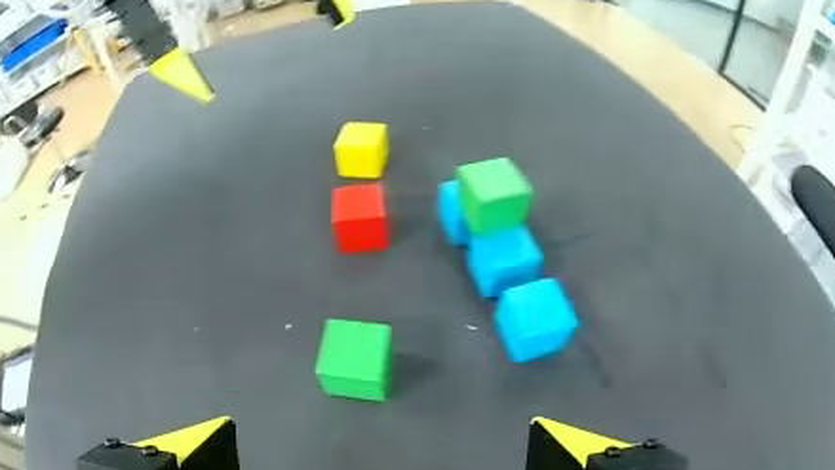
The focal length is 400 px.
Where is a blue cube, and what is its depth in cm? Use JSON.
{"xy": [533, 316], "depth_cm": 19.0}
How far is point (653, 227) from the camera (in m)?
0.26
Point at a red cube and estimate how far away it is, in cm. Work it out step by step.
Position in the image: (360, 215)
Opposite edges: (356, 184), (363, 251)
Size in the image = √((363 - 356)² + (251 - 184)²) = 67 px
Actual size ≈ 4.2 cm
Depth = focal length · actual size / size in the image = 400 · 4.2 / 67 = 25.1 cm
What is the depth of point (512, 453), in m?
0.18
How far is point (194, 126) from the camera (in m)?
0.36
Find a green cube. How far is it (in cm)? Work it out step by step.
Position in the image: (356, 349)
Opposite edges: (350, 396), (358, 322)
Size in the image = √((358 - 350)² + (396 - 322)²) = 74 px
Actual size ≈ 3.6 cm
Depth = focal length · actual size / size in the image = 400 · 3.6 / 74 = 19.5 cm
